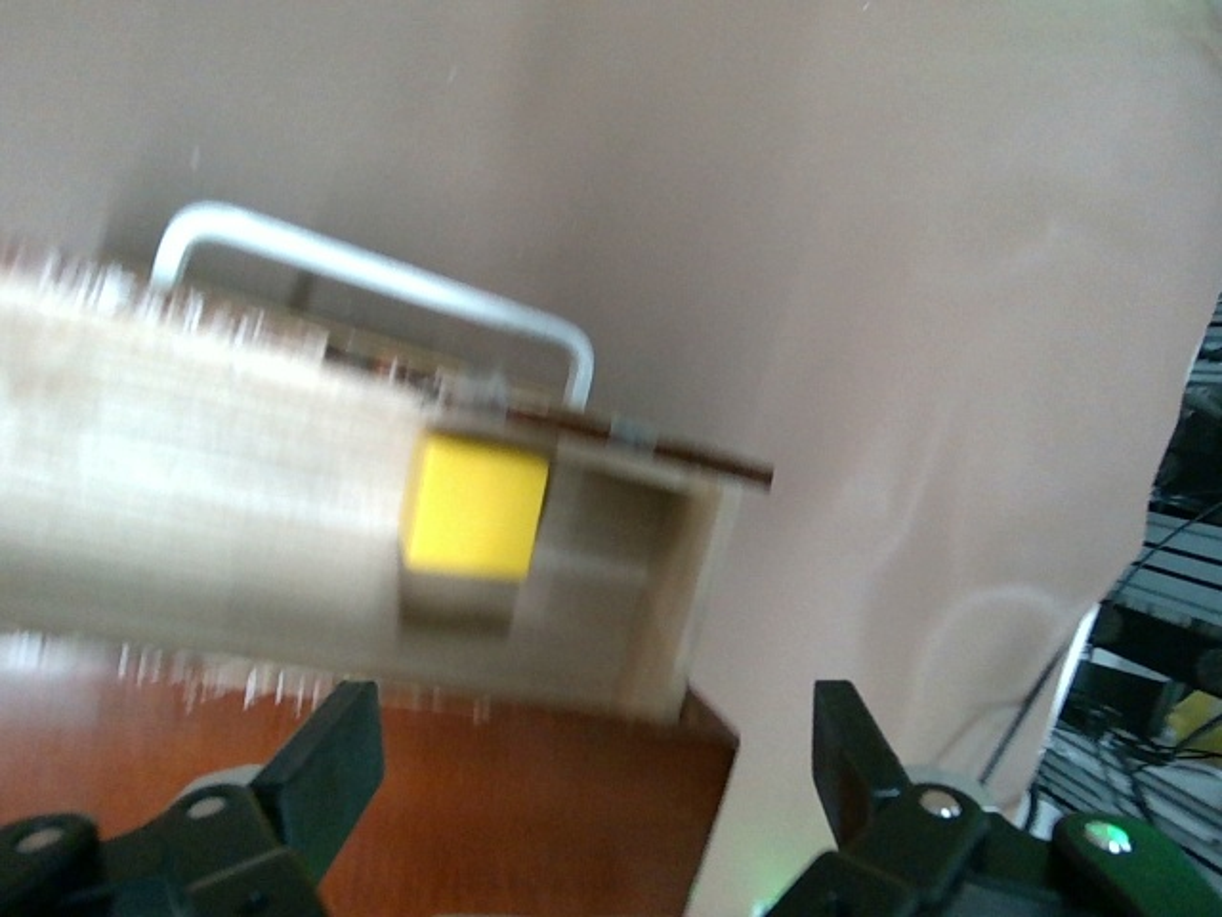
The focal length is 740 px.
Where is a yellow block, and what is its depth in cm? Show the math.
Location: (472, 501)
Opposite edges: (459, 575), (484, 442)
Size in the image = sqrt((484 - 459)^2 + (575 - 442)^2) = 135 px
Physical size ≈ 5.5 cm
Distance = focal length * physical size / size in the image = 740 * 5.5 / 135 = 30.1 cm
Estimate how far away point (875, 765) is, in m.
0.118
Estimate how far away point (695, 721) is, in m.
0.308
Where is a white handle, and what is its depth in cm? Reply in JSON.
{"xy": [222, 224], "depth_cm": 39.1}
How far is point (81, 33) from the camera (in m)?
0.361
